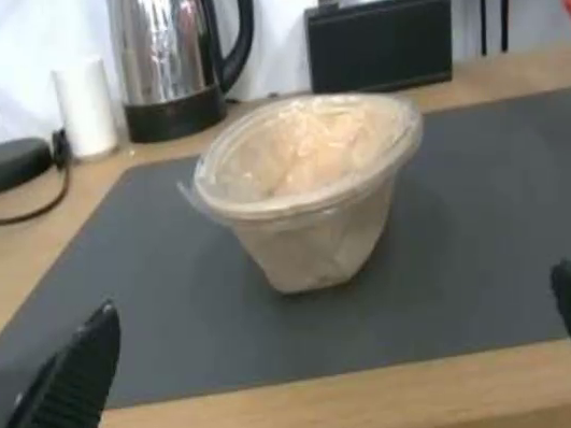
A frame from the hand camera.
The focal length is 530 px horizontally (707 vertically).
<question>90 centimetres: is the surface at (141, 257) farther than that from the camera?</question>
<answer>no</answer>
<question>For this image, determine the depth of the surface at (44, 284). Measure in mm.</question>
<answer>roughly 444 millimetres</answer>
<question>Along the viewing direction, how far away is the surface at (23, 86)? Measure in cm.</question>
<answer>roughly 88.4 centimetres</answer>
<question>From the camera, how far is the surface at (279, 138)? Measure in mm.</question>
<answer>roughly 424 millimetres</answer>
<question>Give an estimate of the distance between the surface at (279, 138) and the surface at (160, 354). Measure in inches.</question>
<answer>roughly 6.6 inches</answer>
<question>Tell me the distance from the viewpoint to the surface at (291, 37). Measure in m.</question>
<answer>roughly 0.851 metres</answer>
